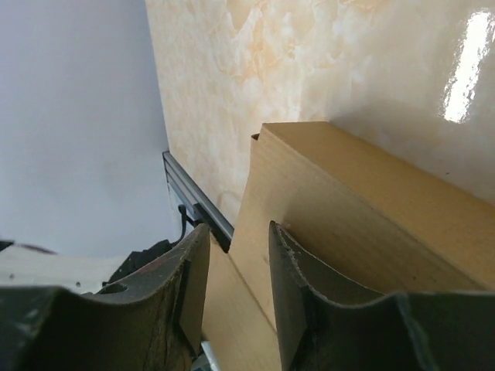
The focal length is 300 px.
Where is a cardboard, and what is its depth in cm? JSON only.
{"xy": [382, 220], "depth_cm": 10.2}
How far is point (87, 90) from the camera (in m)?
0.546
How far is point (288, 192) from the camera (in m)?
0.141
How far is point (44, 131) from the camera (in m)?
0.543
